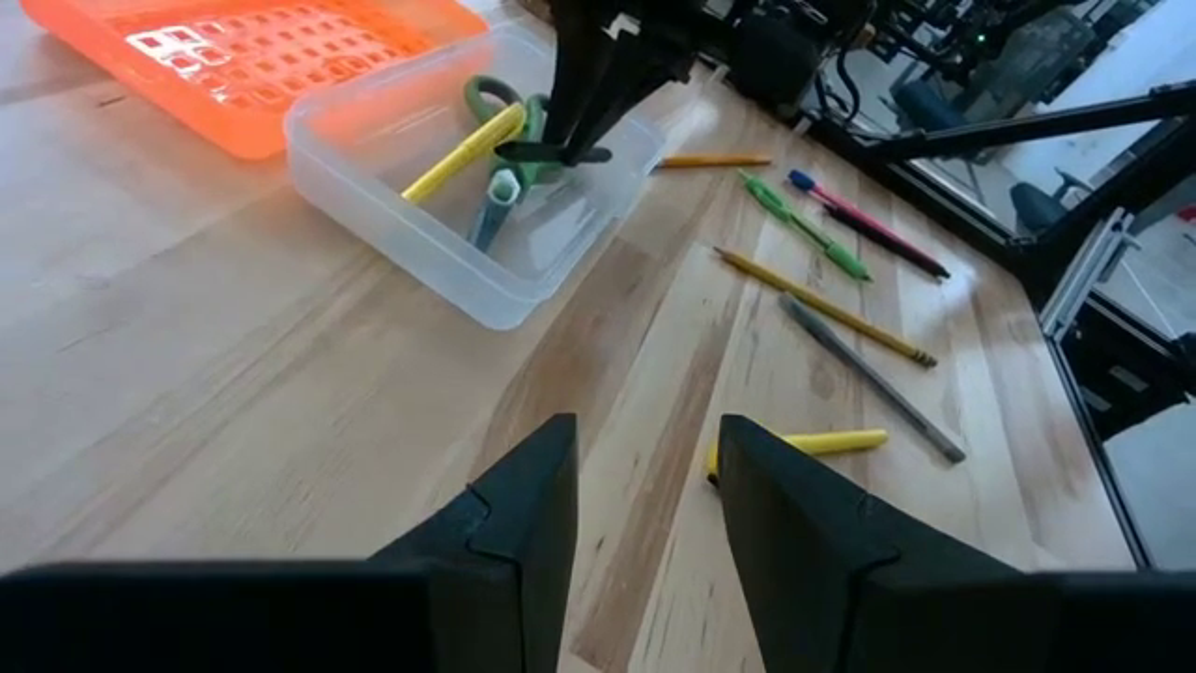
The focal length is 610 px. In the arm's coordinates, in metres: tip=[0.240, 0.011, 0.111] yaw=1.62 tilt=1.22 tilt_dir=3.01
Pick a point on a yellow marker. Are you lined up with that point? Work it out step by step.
Yellow marker: at (836, 442)
Spot straight below the gripper: (462, 667)
Gap right in the picture ≈ 0.179 m
Gap up in the picture ≈ 0.134 m
Picture right, in the arm's axes = (cos(yaw), sin(yaw)) = (cos(1.62), sin(1.62)) = (-0.049, 0.999)
Picture up, in the arm's axes = (-sin(yaw), cos(yaw)) = (-0.999, -0.049)
Move = gap right × picture right + gap up × picture up = 0.179 × (-0.049, 0.999) + 0.134 × (-0.999, -0.049) = (-0.143, 0.172) m
Goal = tip + move = (0.240, 0.011) + (-0.143, 0.172) = (0.097, 0.183) m
Length of the move = √((-0.143)² + 0.172²) = 0.224 m
Lined up (within 0.02 m)? 0.224 ≥ 0.02, so no
